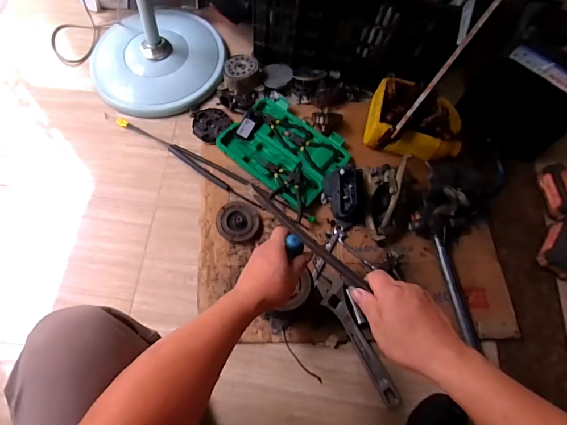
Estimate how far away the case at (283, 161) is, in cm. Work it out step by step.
Opposite edges: (231, 124), (320, 195)
Real size ~ 29.6 cm
Size in the image = sqrt((320 - 231)**2 + (195 - 124)**2) = 114 px
Focal length ~ 370 px
Depth = focal length * real size / size in the image = 370 * 29.6 / 114 = 96.1 cm
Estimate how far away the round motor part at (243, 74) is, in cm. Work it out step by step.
Opposite edges: (241, 53), (241, 94)
Real size ~ 11.5 cm
Size in the image = 94 - 53 = 41 px
Depth = focal length * real size / size in the image = 370 * 11.5 / 41 = 103.8 cm
